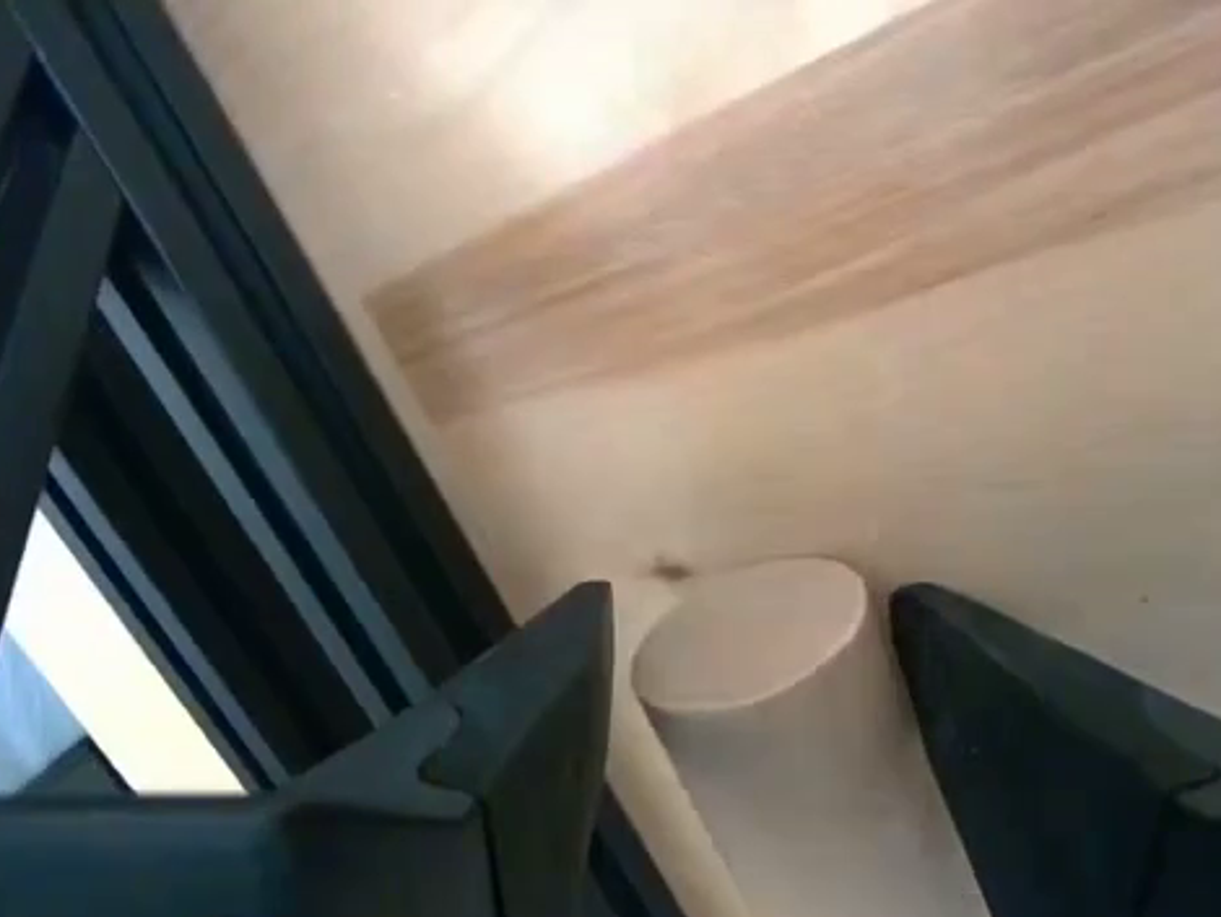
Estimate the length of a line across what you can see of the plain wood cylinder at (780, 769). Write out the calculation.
Real size: about 2.8 cm
Opposite edges: (694, 800), (912, 723)
Apparent size = sqrt((912 - 694)^2 + (800 - 723)^2) = 231 px
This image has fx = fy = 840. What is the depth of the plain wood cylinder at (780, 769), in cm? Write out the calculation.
Depth = focal length * real size / apparent size = 840 * 2.8 / 231 = 10.2 cm
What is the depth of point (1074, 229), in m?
0.081
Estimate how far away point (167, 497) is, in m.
0.148
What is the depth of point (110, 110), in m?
0.115
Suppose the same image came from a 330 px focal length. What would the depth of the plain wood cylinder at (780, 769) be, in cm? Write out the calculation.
Depth = focal length * real size / apparent size = 330 * 2.8 / 231 = 4.0 cm
